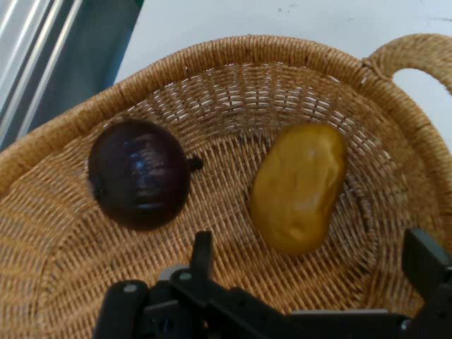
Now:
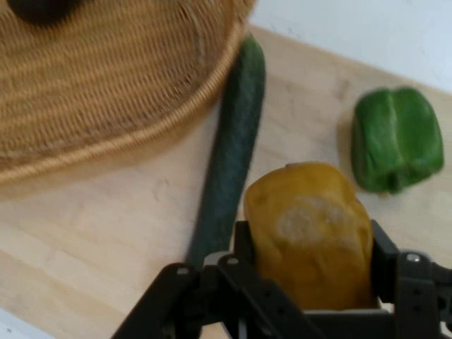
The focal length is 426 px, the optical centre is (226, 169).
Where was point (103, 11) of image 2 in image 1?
[222, 186]
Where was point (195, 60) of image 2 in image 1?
[367, 236]
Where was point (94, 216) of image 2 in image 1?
out of view
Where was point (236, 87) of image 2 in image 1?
out of view
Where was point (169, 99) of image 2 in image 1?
[346, 300]
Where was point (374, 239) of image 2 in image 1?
out of view
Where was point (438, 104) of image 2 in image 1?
out of view
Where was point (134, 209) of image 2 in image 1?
out of view
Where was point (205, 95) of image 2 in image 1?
out of view
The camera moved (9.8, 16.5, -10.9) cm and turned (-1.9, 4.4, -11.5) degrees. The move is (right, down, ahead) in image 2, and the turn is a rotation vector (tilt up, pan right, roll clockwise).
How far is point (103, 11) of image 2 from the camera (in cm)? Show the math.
In image 1: (222, 186)
Lens distortion: small
Corrected for the turn = (222, 186) rotated by (1.9, -4.4, 11.5) degrees = (188, 168)
Shift in y = 168 - 11 = 157 px
Pixels from centre = 168 - 169 = -1 px
Depth = (focal length * move down - pixels from centre * move ahead) / shift = (426 * 16.5 - (-1) * (-10.9)) / 157 = (7029 - 10.9) / 157 = 7018.1 / 157 = 44.7 cm
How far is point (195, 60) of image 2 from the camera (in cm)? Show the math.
In image 1: (367, 236)
Lens distortion: small
Corrected for the turn = (367, 236) rotated by (1.9, -4.4, 11.5) degrees = (317, 243)
Shift in y = 243 - 60 = 183 px
Pixels from centre = 243 - 169 = 74 px
Depth = (focal length * move down - pixels from centre * move ahead) / shift = (426 * 16.5 - 74 * (-10.9)) / 183 = (7029 - (-806.6)) / 183 = 7835.6 / 183 = 42.8 cm
